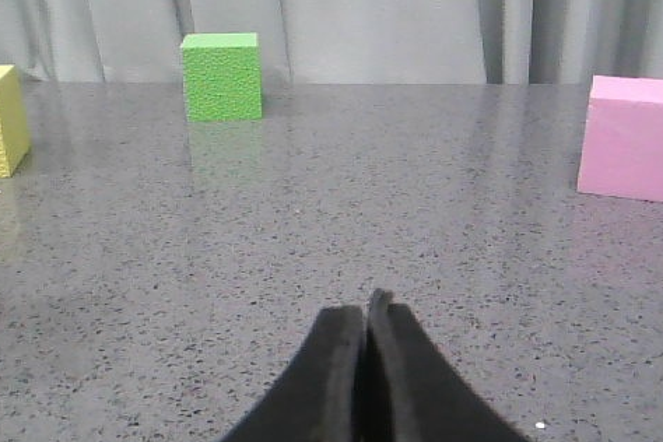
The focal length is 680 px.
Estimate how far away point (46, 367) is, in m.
0.26
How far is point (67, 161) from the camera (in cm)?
47.9
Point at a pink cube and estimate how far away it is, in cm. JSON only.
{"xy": [646, 123], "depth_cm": 39.2}
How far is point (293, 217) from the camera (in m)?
0.39
